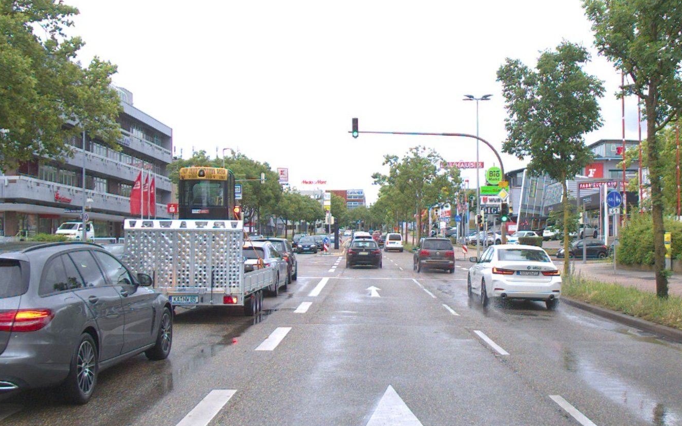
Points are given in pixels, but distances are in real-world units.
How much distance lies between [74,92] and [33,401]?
73.5ft

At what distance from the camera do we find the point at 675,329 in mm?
13595

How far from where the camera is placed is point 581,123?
84.1 feet

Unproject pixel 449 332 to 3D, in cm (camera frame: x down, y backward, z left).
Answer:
(189, -1370, -181)

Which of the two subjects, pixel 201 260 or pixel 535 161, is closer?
pixel 201 260

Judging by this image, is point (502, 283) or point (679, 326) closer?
point (679, 326)

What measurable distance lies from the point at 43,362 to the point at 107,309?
143 cm

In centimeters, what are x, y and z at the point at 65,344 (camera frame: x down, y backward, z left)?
(109, -732, 239)

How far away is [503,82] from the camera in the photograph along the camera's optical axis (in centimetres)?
2582

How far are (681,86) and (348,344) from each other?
30.2 feet

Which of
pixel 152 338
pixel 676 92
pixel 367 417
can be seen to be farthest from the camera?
pixel 676 92

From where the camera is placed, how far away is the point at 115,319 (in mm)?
8553

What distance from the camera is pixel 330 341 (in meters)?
12.5

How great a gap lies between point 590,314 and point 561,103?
9115 mm

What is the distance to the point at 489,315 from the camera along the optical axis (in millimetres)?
17875

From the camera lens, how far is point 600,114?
25.3 m

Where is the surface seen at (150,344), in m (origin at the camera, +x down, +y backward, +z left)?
(1.52, -10.08, 2.29)

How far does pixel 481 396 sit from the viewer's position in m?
8.15

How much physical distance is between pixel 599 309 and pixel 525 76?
9799mm

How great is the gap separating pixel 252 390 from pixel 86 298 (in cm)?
184

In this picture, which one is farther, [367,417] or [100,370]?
[100,370]

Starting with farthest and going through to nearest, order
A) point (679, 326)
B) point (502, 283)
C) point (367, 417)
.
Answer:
point (502, 283)
point (679, 326)
point (367, 417)

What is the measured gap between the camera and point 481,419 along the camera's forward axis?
276 inches
